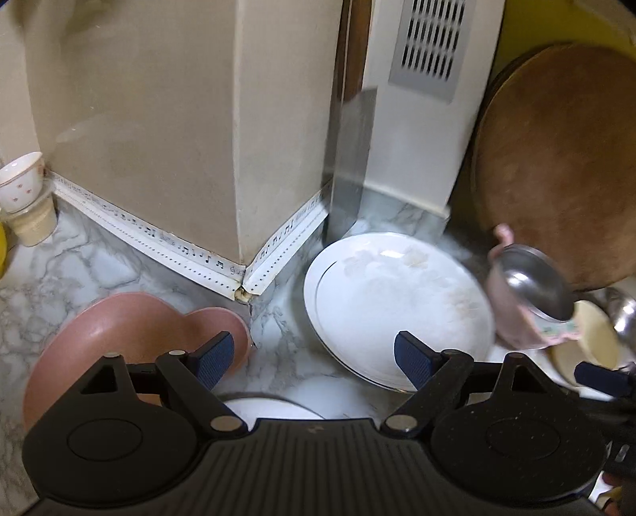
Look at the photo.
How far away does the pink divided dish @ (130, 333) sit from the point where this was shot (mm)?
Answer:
240 millimeters
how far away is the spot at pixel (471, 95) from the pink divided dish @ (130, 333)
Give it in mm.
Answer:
449 millimeters
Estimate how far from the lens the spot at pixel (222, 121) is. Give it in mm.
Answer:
160 millimeters
